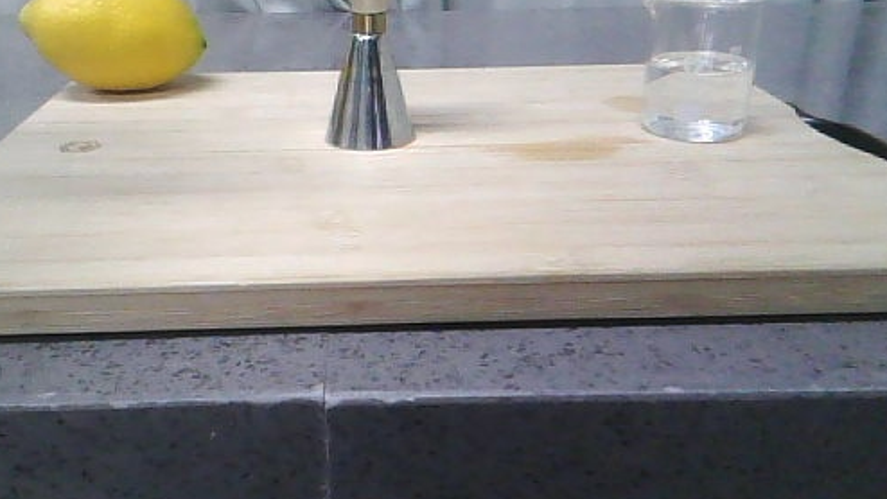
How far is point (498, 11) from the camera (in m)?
0.851
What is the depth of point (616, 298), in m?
0.270
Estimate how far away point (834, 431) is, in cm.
24.7
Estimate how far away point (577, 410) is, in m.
0.244
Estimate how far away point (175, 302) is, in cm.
26.6
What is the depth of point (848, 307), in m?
0.273
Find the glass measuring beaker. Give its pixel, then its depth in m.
(695, 92), 0.373 m
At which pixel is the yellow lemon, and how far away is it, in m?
(110, 27), 0.437 m
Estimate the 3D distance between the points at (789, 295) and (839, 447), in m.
0.048
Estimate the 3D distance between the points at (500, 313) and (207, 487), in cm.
10.1
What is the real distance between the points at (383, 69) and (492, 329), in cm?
15.4
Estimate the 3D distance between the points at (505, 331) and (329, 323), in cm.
5.4
